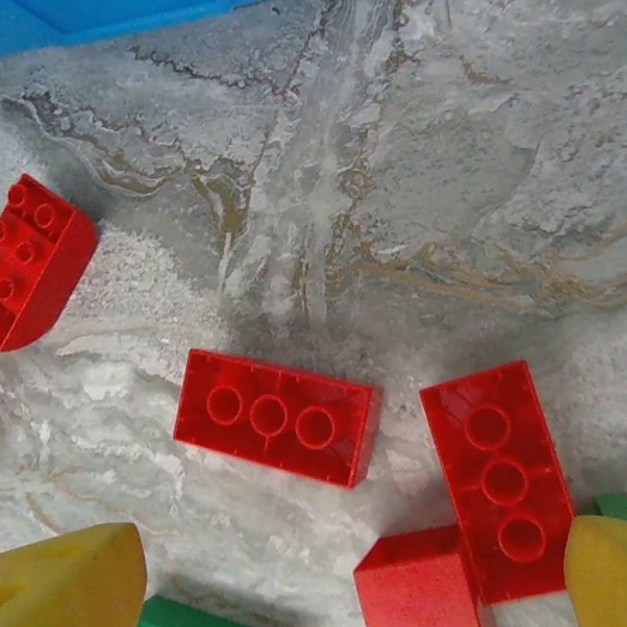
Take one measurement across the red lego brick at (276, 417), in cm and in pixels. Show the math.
Real size ≈ 3.2 cm
Edge pixels: (266, 465), (288, 369)
Size in the image = sqrt((288 - 266)^2 + (465 - 369)^2) = 98 px
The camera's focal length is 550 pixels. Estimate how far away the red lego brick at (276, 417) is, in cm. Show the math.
Depth = focal length * real size / size in the image = 550 * 3.2 / 98 = 18.0 cm
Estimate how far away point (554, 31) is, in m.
0.18
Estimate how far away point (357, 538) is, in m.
0.19
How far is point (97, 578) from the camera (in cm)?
7.9
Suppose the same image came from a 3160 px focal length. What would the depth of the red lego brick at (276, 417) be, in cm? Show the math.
Depth = focal length * real size / size in the image = 3160 * 3.2 / 98 = 103.2 cm
